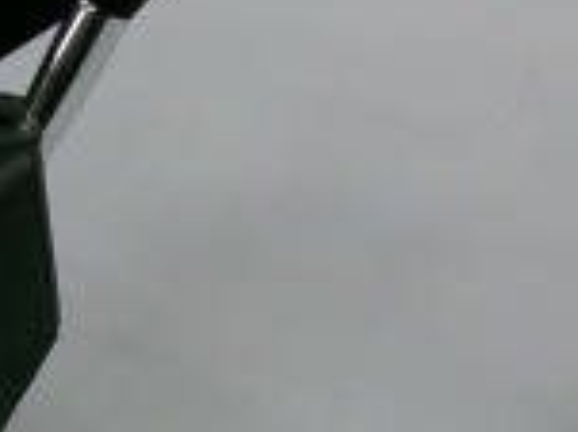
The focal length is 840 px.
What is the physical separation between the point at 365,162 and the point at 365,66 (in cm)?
8.4

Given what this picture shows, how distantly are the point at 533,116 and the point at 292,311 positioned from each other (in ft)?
0.478

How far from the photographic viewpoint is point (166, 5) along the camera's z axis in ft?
1.901

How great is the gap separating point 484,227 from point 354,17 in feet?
0.678

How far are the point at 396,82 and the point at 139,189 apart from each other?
0.465 feet

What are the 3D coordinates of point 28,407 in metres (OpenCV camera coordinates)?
(-0.098, 0.071, 0.332)

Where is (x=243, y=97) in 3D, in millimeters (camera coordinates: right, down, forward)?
(-25, -66, 458)

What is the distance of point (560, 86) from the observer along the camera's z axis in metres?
0.386

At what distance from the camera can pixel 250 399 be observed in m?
0.304

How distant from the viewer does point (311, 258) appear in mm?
348

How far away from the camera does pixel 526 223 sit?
328 millimetres

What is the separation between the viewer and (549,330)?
28.8 centimetres

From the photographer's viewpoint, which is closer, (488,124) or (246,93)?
(488,124)

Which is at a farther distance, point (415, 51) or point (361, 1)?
point (361, 1)

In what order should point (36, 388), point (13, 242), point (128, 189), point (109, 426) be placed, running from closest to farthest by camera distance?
1. point (13, 242)
2. point (109, 426)
3. point (36, 388)
4. point (128, 189)

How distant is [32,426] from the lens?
0.325 metres

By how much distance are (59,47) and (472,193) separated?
0.197 meters

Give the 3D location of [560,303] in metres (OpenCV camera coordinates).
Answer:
(0.097, 0.031, 0.294)

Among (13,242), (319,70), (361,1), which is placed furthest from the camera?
(361,1)

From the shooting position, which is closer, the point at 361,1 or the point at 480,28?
the point at 480,28

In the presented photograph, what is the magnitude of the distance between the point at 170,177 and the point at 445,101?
142mm

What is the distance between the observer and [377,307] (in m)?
0.318

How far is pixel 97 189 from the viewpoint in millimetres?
432
